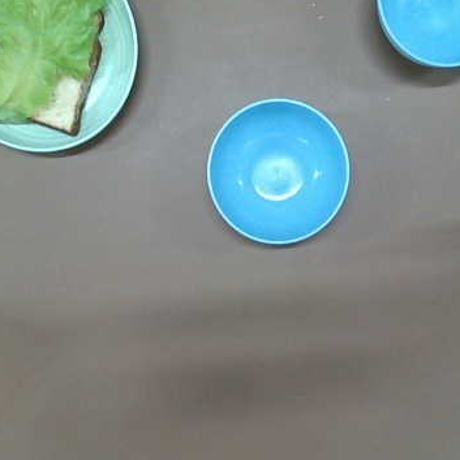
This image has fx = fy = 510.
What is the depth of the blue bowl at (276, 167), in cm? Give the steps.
True size: about 13.6 cm
Opposite edges: (278, 99), (278, 244)
Apparent size = 244 - 99 = 145 px
Distance = focal length * true size / apparent size = 510 * 13.6 / 145 = 47.8 cm
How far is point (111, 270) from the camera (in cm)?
54.3
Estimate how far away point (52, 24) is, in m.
0.472
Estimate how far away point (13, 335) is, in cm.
55.8
